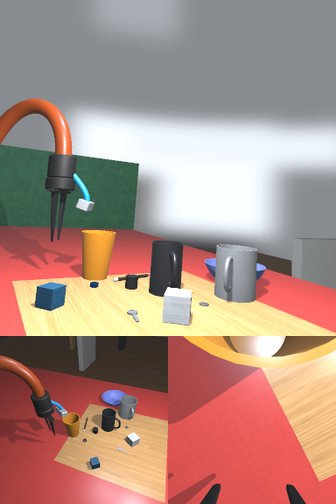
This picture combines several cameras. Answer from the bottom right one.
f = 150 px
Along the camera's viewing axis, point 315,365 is 15.0 cm out.
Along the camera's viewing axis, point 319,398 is 15.8 cm out.
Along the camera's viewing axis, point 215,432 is 16.7 cm out.
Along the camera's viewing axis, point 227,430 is 16.6 cm out.
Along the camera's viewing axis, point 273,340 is 14.1 cm out.
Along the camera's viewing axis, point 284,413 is 16.2 cm out.
